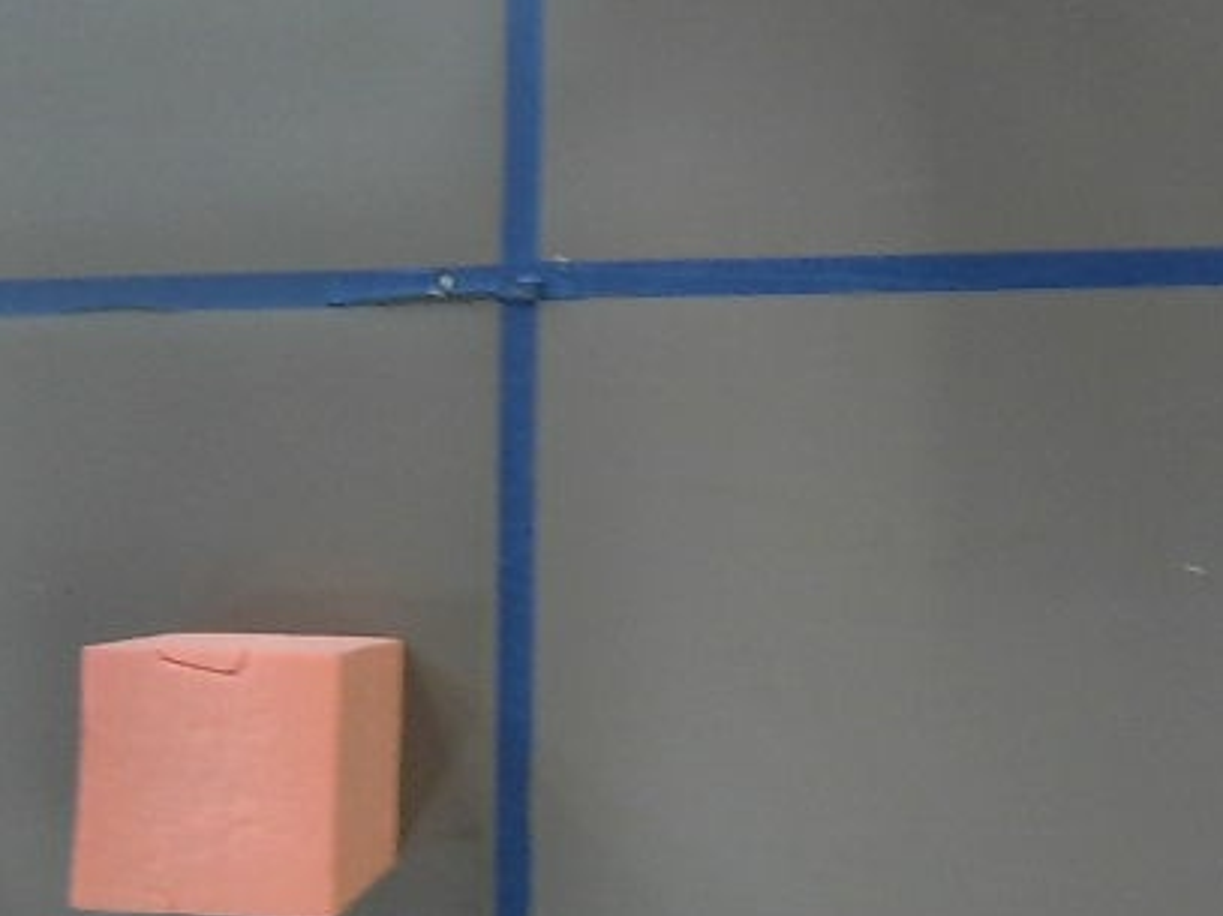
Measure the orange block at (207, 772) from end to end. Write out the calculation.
Actual span ≈ 7.8 cm
Endpoints: (83, 766), (398, 782)
Apparent span = √((398 − 83)² + (782 − 766)²) = 315 px
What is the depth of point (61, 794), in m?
0.38
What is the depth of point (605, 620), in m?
0.36
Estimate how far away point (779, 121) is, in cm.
36.0
